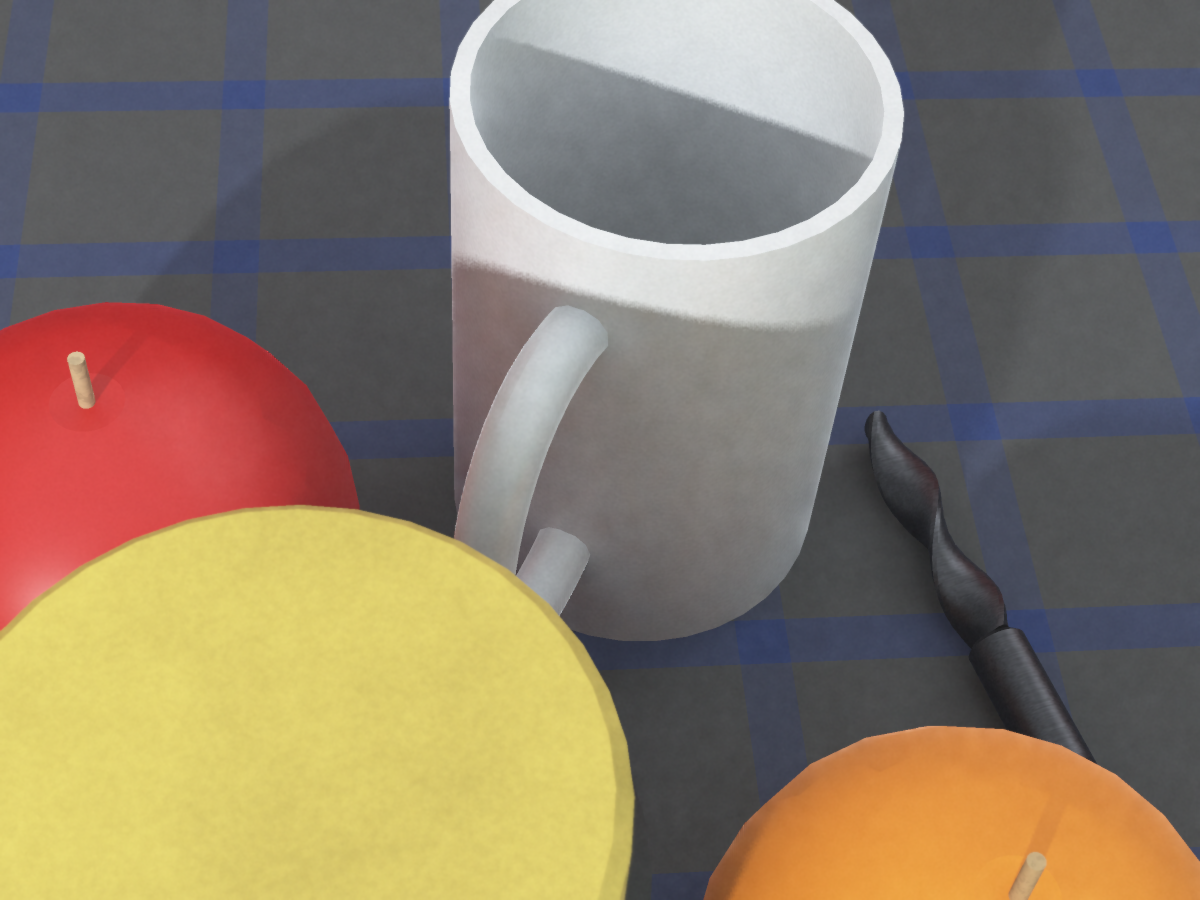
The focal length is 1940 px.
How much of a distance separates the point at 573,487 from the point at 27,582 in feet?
0.291

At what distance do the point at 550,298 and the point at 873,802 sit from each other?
0.284ft

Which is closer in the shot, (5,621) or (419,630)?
(419,630)

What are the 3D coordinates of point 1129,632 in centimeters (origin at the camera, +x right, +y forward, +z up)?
(9.8, 36.1, -3.4)

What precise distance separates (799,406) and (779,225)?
47 millimetres

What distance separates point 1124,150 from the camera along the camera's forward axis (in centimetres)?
43.9

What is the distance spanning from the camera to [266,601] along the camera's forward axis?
0.209 metres

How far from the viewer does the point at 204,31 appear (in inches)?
17.61

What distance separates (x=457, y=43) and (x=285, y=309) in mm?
89

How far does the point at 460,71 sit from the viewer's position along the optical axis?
0.294 metres

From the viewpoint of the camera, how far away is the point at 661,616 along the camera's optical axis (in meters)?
0.348

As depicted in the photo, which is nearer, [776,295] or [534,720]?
[534,720]

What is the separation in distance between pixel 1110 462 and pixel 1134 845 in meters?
0.139

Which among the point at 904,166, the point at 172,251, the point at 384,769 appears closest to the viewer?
the point at 384,769

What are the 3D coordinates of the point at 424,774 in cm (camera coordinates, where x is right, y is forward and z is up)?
(-1.8, 19.8, -3.3)

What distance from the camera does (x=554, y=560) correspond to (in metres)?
0.329

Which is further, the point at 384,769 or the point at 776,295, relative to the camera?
the point at 776,295

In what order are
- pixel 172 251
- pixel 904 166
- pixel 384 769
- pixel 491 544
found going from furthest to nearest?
pixel 904 166 → pixel 172 251 → pixel 491 544 → pixel 384 769

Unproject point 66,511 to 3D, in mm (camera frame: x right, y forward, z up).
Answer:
(-77, 282, -9)

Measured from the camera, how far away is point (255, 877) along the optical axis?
0.190m

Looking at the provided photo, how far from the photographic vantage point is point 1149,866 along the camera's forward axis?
257 millimetres

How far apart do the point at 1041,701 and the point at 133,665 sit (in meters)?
0.185

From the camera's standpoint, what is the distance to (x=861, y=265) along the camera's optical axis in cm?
29.9
